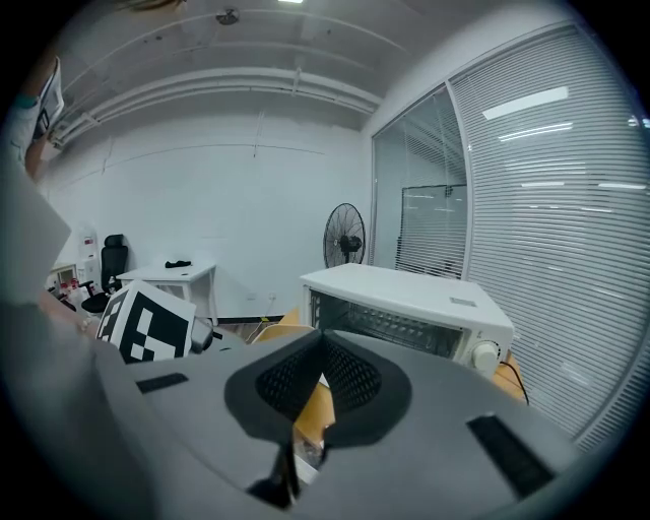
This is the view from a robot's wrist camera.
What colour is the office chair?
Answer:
The office chair is black.
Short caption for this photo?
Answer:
Gripper facing a white countertop oven
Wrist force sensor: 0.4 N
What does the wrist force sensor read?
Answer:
0.4 N
Give me the range from the camera to the spot at [294, 212]. I need it in metres. Answer in a sentence.
Answer:
In this image, the depth of the spot at [294, 212] is roughly 1.70 m.
Checking: how far is the oven at [406, 304] from the spot at [384, 259] in metres? Answer in a sentence.
Answer:
The 3D distance between the oven at [406, 304] and the spot at [384, 259] comes to 1.40 m.
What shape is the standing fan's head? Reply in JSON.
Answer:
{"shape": "round"}
Work out how far the oven at [406, 304] is from the camera's viewpoint. I need it in metres. Answer in a sentence.
Answer:
Relative to the camera, the oven at [406, 304] sits at a depth of 0.23 m.
